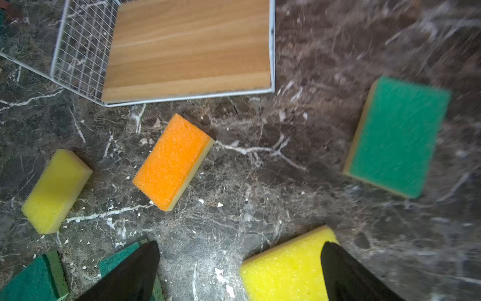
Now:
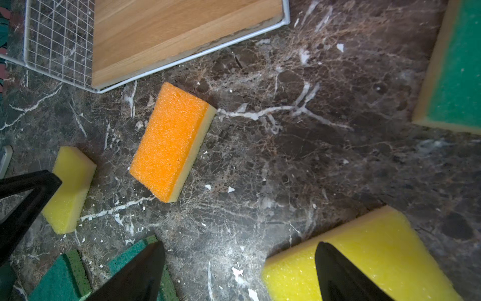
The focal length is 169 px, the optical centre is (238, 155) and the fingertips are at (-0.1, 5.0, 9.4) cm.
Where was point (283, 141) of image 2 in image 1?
[263, 173]
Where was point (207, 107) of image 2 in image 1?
[209, 139]
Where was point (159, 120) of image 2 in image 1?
[167, 143]
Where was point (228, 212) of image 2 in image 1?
[216, 223]
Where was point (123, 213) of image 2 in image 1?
[116, 217]
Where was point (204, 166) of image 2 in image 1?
[199, 184]
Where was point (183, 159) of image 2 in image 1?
[184, 177]
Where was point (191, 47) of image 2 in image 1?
[200, 91]
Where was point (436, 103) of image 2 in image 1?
[353, 163]
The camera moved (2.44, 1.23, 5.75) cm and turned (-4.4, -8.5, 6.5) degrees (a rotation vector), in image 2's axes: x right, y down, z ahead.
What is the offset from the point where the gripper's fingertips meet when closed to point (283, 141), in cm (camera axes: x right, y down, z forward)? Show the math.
Same point in image 1: (263, 173)
Lens distortion: small, but non-square pixels can throw off triangulation
Depth ≈ 16.7 cm
Right of the camera = (x - centre x) · depth / focal length = (283 - 238) · 16.7 / 169 = 4.4 cm
Down from the camera = (y - centre y) · depth / focal length = (141 - 155) · 16.7 / 169 = -1.4 cm
From the fingertips = (right, down, depth) - fingertips = (4.4, -1.4, 16.7) - (-0.1, 5.0, 9.4) = (4.5, -6.4, 7.3) cm
Would closing now pinch that exact spot? no
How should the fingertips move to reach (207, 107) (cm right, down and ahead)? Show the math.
Same point in image 1: (209, 139)
Lens distortion: small
Corrected for the turn = (209, 139) rotated by (4.4, 8.5, -6.5) degrees = (232, 128)
Parallax in x = 232 - 207 = 25 px
Pixels from centre = 232 - 238 = -6 px
Depth = (focal length · move right - pixels from centre · move ahead) / parallax = (169 · 2.44 - (-6) · 5.75) / 25 = (412.36 - (-34.5)) / 25 = 446.86 / 25 = 17.9 cm
Right of the camera ≈ -3.3 cm
Down from the camera ≈ -4.8 cm
From the fingertips = (right, down, depth) - fingertips = (-3.3, -4.8, 17.9) - (-0.1, 5.0, 9.4) = (-3.2, -9.8, 8.5) cm
Would closing now pinch that exact spot? no
